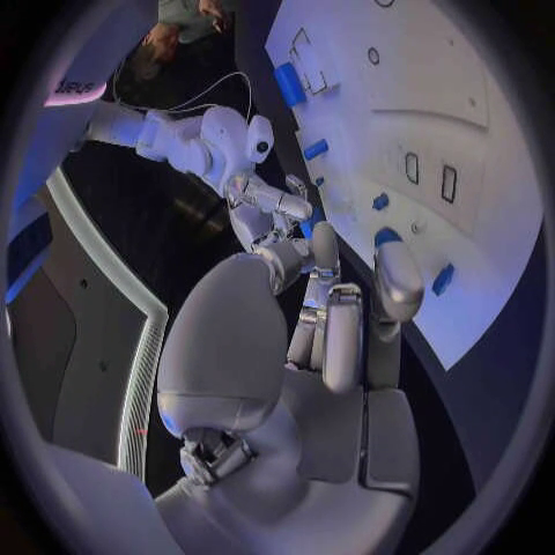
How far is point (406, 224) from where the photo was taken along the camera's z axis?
13.7cm

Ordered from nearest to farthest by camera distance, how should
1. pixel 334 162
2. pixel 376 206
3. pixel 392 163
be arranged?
1. pixel 392 163
2. pixel 376 206
3. pixel 334 162

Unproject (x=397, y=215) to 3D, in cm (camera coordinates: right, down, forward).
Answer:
(14.0, -5.9, 14.7)

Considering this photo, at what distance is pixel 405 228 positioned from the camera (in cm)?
14.2

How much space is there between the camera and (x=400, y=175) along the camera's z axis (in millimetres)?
112

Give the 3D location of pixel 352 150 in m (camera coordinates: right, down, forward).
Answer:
(0.097, -0.135, 0.167)

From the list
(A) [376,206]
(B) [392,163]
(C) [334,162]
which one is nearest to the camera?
(B) [392,163]

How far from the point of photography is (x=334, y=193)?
276 mm

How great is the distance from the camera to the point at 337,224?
1.105 feet

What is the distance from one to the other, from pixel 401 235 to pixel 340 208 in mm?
150

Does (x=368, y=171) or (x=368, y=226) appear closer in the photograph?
(x=368, y=171)

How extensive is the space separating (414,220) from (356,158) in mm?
98

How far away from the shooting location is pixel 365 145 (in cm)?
13.8

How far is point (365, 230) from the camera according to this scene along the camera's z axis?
23.2cm

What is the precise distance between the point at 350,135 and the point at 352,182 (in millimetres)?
62

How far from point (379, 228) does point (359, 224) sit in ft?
0.182

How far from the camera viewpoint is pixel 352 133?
0.488 feet

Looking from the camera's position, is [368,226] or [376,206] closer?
[376,206]

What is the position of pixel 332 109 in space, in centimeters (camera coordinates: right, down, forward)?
(7.1, -17.9, 15.3)

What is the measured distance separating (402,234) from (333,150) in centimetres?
14.5

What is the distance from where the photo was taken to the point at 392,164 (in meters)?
0.116

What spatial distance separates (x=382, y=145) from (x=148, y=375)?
2.038 meters
